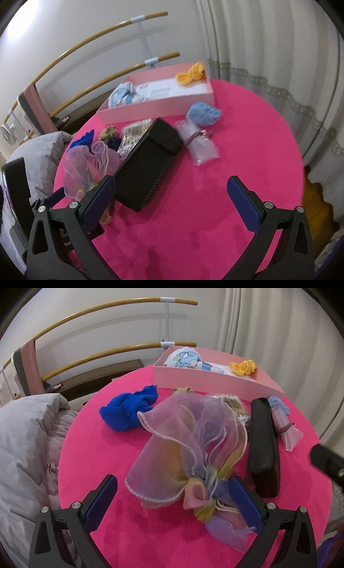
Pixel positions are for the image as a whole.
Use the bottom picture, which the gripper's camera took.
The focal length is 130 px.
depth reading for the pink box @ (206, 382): 21.4 cm
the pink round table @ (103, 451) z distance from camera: 13.5 cm
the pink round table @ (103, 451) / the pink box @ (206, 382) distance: 19.0 cm
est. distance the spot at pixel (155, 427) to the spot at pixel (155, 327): 142.6 cm
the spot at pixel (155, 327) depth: 101.0 cm
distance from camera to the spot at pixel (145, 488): 9.3 cm
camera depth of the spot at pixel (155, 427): 9.4 cm
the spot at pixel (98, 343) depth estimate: 94.1 cm
